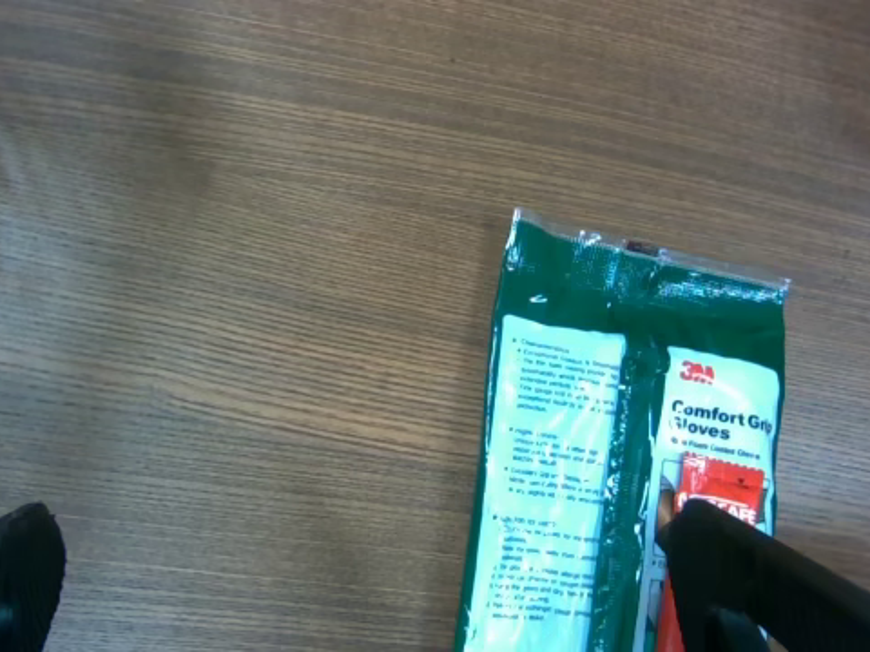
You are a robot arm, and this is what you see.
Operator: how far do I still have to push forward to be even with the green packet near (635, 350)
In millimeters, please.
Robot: 142
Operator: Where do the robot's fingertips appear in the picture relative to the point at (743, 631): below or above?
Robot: above
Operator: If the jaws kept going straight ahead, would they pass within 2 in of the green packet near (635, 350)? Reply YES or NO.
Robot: NO
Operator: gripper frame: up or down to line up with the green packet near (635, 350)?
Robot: down
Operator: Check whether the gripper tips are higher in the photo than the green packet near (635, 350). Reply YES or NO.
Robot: NO
